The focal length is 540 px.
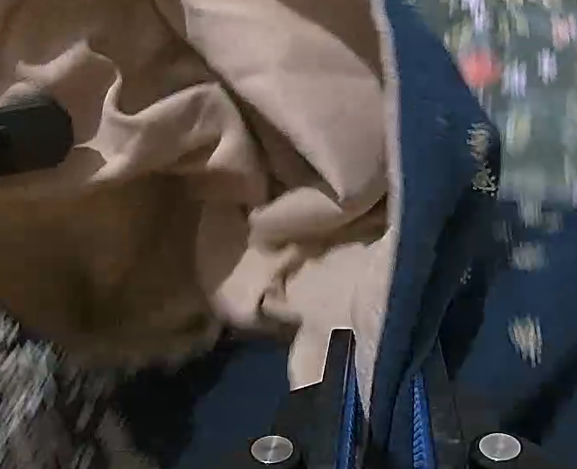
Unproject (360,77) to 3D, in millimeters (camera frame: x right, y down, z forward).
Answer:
(18, -40, 131)

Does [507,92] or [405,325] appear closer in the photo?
[405,325]

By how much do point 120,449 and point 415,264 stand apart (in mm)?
225

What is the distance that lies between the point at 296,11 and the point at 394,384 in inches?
3.65

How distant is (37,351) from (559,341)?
316mm

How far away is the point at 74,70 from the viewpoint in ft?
0.451

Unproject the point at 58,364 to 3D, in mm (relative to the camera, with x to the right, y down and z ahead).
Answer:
(-154, 86, 325)

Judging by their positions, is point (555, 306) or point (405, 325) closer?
point (405, 325)

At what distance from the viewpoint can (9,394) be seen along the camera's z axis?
32.2cm

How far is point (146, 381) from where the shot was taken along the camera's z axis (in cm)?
27.5

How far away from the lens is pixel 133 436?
10.21 inches

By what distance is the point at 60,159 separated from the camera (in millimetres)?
143

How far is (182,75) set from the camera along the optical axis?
15.4 centimetres

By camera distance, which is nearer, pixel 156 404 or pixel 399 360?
pixel 399 360

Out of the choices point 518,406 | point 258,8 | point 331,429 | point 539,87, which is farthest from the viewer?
point 539,87

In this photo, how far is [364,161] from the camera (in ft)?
0.437

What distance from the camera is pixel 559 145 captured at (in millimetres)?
229

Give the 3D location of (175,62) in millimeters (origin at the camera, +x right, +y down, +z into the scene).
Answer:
(-35, -51, 153)

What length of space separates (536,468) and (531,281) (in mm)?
140

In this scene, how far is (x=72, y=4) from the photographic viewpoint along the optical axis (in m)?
0.133

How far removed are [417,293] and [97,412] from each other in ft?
0.835

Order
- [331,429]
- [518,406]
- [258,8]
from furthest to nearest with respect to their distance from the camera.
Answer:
[518,406]
[258,8]
[331,429]

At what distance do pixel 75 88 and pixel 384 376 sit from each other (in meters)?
0.113
